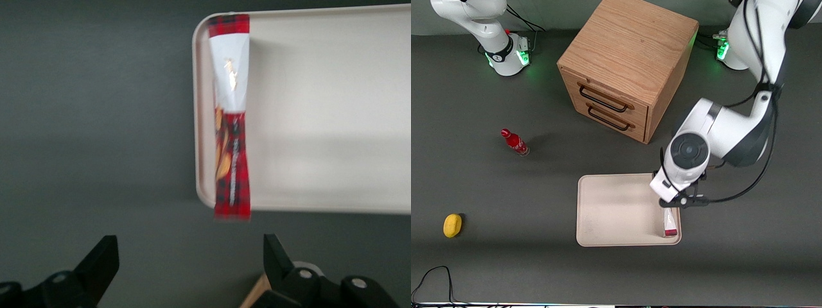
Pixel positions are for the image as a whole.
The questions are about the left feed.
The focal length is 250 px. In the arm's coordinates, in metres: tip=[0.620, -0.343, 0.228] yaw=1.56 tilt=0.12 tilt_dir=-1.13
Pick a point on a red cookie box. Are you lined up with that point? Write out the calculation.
Red cookie box: at (231, 128)
Where the gripper would land: (213, 162)
Error right in the picture ≈ 0.027 m
Error up in the picture ≈ 0.060 m
Picture right, in the arm's axes = (cos(yaw), sin(yaw)) = (cos(1.56), sin(1.56)) = (0.011, 1.000)
Picture up, in the arm's axes = (-sin(yaw), cos(yaw)) = (-1.000, 0.011)
Move = error right × picture right + error up × picture up = 0.027 × (0.011, 1.000) + 0.060 × (-1.000, 0.011) = (-0.060, 0.028) m
Goal = tip + move = (0.620, -0.343) + (-0.060, 0.028) = (0.560, -0.315) m
Length of the move = √((-0.060)² + 0.028²) = 0.066 m
Lined up (within 0.02 m)? 0.066 ≥ 0.02, so no
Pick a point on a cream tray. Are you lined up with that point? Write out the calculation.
Cream tray: at (321, 128)
Where the gripper would land: (213, 162)
Error right in the picture ≈ 0.149 m
Error up in the picture ≈ 0.050 m
Picture right, in the arm's axes = (cos(yaw), sin(yaw)) = (cos(1.56), sin(1.56)) = (0.011, 1.000)
Picture up, in the arm's axes = (-sin(yaw), cos(yaw)) = (-1.000, 0.011)
Move = error right × picture right + error up × picture up = 0.149 × (0.011, 1.000) + 0.050 × (-1.000, 0.011) = (-0.048, 0.150) m
Goal = tip + move = (0.620, -0.343) + (-0.048, 0.150) = (0.572, -0.193) m
Length of the move = √((-0.048)² + 0.150²) = 0.157 m
Lined up (within 0.02 m)? 0.157 ≥ 0.02, so no
